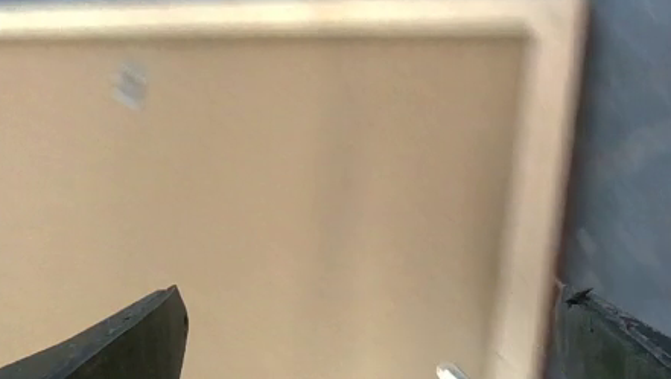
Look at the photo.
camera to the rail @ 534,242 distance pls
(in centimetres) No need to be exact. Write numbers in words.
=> twenty-three centimetres
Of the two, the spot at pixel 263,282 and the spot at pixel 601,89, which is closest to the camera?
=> the spot at pixel 601,89
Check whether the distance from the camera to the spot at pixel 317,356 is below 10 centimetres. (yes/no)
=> no
